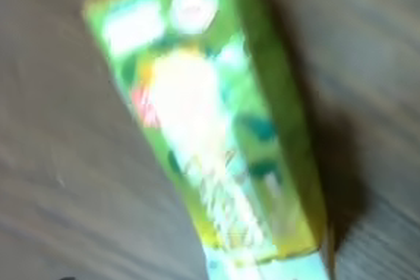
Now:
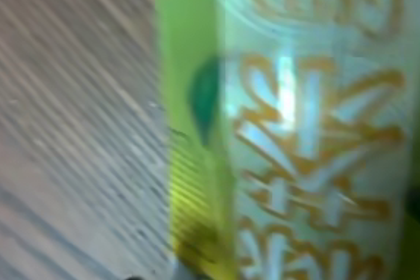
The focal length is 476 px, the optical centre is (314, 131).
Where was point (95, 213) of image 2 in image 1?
[142, 234]
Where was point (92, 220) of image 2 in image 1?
[142, 239]
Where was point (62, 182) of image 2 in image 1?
[122, 222]
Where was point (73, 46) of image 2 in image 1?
[113, 151]
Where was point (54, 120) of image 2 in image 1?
[112, 191]
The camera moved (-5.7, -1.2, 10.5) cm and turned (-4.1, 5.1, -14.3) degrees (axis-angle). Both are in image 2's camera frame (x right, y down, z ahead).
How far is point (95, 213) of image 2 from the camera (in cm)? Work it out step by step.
Match in image 1: (142, 234)
Lens distortion: small
Corrected for the turn = (142, 234) rotated by (4.1, -5.1, 14.3) degrees = (78, 150)
Shift in y = 150 - 213 = -63 px
Pixels from centre = 150 - 131 = 19 px
Depth = (focal length · move down - pixels from centre · move ahead) / shift = (476 · (-1.2) - 19 · 10.5) / (-63) = (-571.2 - 199.5) / (-63) = -770.7 / (-63) = 12.2 cm
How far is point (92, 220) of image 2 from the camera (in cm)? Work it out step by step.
Match in image 1: (142, 239)
Lens distortion: small
Corrected for the turn = (142, 239) rotated by (4.1, -5.1, 14.3) degrees = (77, 155)
Shift in y = 155 - 220 = -65 px
Pixels from centre = 155 - 131 = 24 px
Depth = (focal length · move down - pixels from centre · move ahead) / shift = (476 · (-1.2) - 24 · 10.5) / (-65) = (-571.2 - 252) / (-65) = -823.2 / (-65) = 12.7 cm
